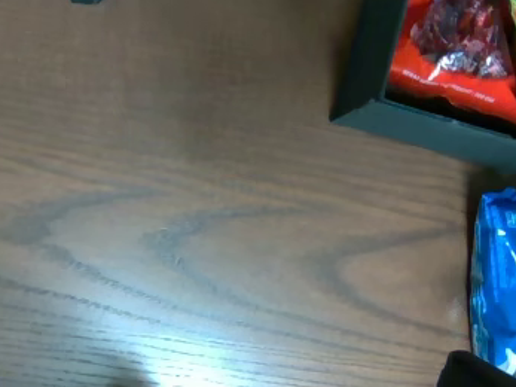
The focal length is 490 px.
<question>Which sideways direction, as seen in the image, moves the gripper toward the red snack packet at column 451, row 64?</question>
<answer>right</answer>
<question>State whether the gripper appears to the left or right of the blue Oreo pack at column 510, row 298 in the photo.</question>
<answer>left</answer>
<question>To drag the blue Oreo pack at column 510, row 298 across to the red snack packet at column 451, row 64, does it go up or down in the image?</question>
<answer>up</answer>
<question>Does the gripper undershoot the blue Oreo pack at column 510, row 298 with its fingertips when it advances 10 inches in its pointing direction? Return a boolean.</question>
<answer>false</answer>
